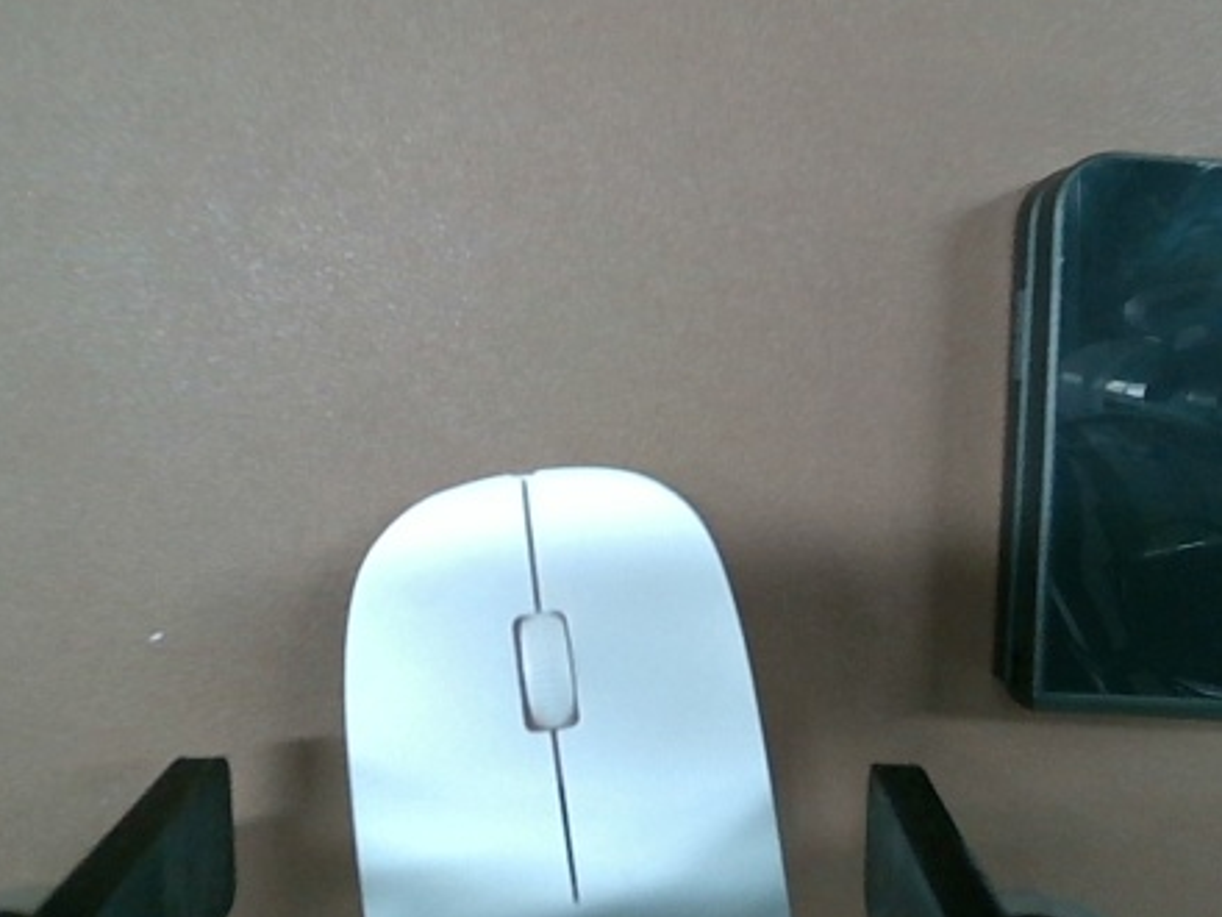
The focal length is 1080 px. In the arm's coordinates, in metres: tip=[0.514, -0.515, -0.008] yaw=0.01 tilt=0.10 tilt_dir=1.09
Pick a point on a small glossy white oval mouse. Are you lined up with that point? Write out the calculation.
Small glossy white oval mouse: at (565, 773)
Where the gripper would land: (552, 788)
Offset right in the picture ≈ 0.003 m
Offset up in the picture ≈ 0.008 m
Picture right, in the arm's axes = (cos(yaw), sin(yaw)) = (cos(0.01), sin(0.01)) = (1.000, 0.010)
Picture up, in the arm's axes = (-sin(yaw), cos(yaw)) = (-0.010, 1.000)
Move = offset right * picture right + offset up * picture up = 0.003 * (1.000, 0.010) + 0.008 * (-0.010, 1.000) = (0.003, 0.008) m
Goal = tip + move = (0.514, -0.515) + (0.003, 0.008) = (0.517, -0.507) m
Length of the move = sqrt(0.003^2 + 0.008^2) = 0.009 m
Lined up (within 0.02 m)? 0.009 < 0.02, so yes
